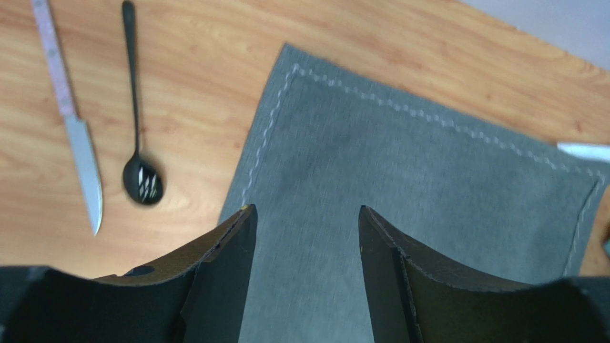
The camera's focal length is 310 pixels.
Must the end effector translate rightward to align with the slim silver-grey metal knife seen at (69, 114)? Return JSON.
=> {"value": false}
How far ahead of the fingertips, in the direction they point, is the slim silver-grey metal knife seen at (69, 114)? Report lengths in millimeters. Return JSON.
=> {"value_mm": 156}
